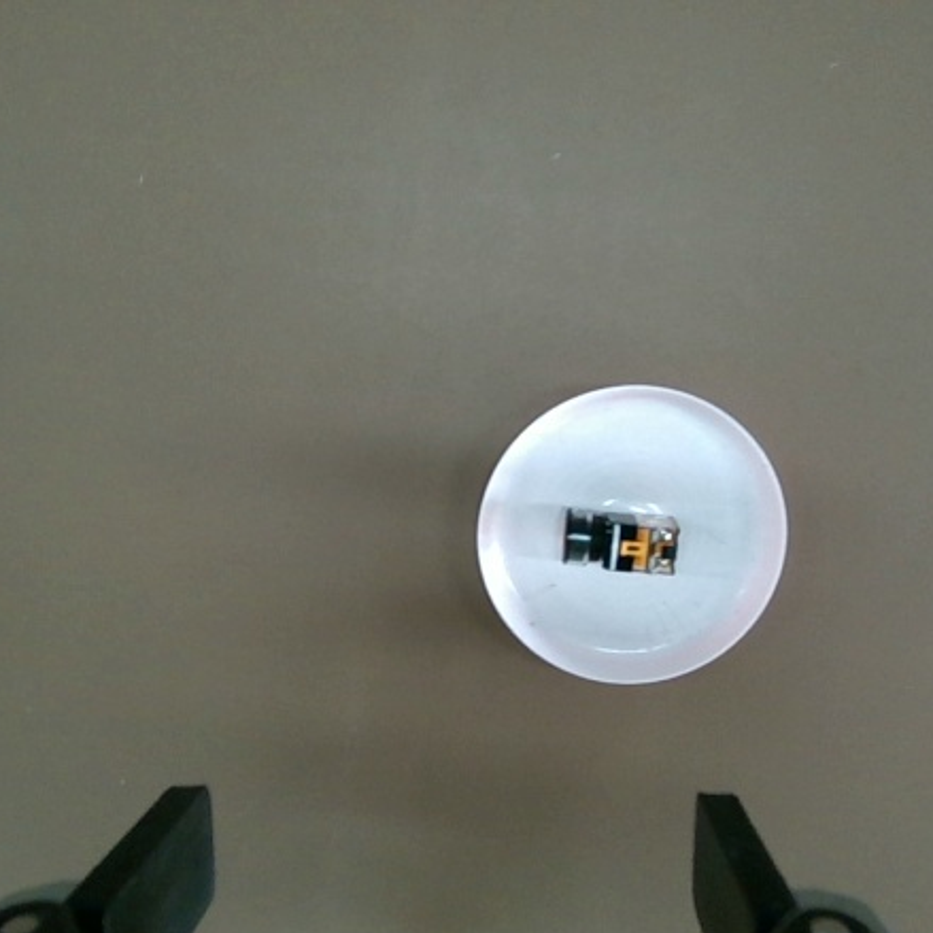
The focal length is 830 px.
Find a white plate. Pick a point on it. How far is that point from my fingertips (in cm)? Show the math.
Where the fingertips would meet: at (461, 813), depth ≈ 16.4 cm
White plate: at (625, 447), depth ≈ 49.5 cm
Ahead = object depth - fingertip depth = 49.5 - 16.4 = 33.1 cm
Right of the fingertips ≈ 7.7 cm
Down from the fingertips ≈ -10.0 cm
Straight-line distance = √(ahead² + right² + down²) = √(33.1² + 7.7² + (-10.0)²) = 35.4 cm
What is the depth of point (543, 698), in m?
0.536
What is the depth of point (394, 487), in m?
0.509
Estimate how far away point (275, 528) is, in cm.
51.6
